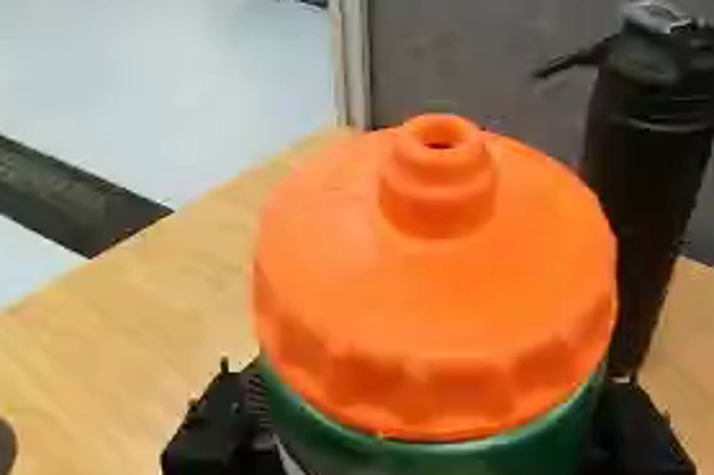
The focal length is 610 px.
If the ribbed orange lid seen at <435, 258> is towed to the left on screen, is it being pulled toward the tall black bottle seen at <663, 65>? Format: JSON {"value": "no"}
If they were matching objects, which would take up more pixels in this wrist-camera shot, the tall black bottle seen at <663, 65> or the ribbed orange lid seen at <435, 258>? Format: JSON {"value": "the ribbed orange lid"}
Which way should the gripper drift, right or left, to steer clear of the tall black bottle seen at <663, 65>? Format: JSON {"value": "left"}
